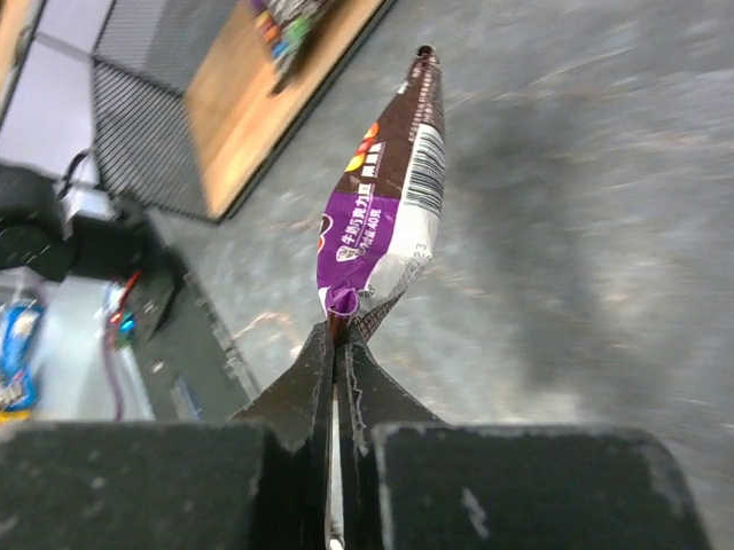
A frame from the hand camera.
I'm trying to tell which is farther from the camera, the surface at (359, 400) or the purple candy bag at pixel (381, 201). purple candy bag at pixel (381, 201)
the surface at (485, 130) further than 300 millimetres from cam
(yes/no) No
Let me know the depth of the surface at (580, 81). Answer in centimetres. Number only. 20.2
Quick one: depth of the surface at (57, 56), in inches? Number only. 24.2
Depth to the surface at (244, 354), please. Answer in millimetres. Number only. 335
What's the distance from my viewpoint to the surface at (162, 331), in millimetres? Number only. 423
